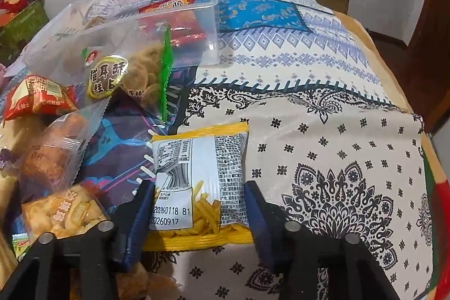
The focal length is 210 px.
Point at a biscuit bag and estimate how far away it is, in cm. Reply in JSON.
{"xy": [200, 211], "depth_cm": 9.6}
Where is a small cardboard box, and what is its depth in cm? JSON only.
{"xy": [338, 2], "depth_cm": 78.5}
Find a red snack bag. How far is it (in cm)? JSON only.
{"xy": [36, 94], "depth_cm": 16.0}
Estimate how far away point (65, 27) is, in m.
0.356
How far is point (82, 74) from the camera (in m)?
0.222
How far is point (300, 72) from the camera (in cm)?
17.7
